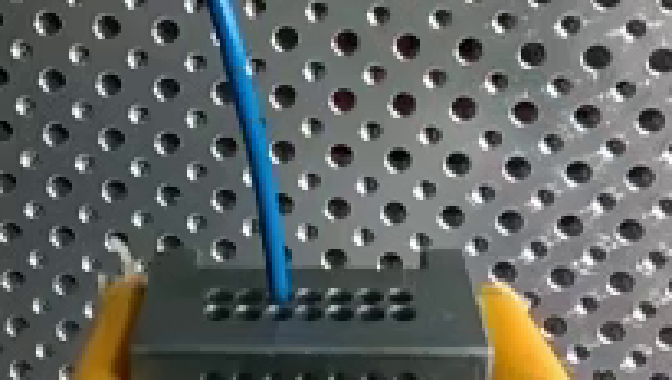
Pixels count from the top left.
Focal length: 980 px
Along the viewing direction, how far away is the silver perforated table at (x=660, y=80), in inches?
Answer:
12.7
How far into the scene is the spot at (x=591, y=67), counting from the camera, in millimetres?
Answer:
324
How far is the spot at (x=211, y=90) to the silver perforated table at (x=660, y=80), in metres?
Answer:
0.147
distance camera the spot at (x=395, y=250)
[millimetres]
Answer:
353
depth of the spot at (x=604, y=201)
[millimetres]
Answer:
344
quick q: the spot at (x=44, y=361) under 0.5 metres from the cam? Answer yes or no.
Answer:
Yes.
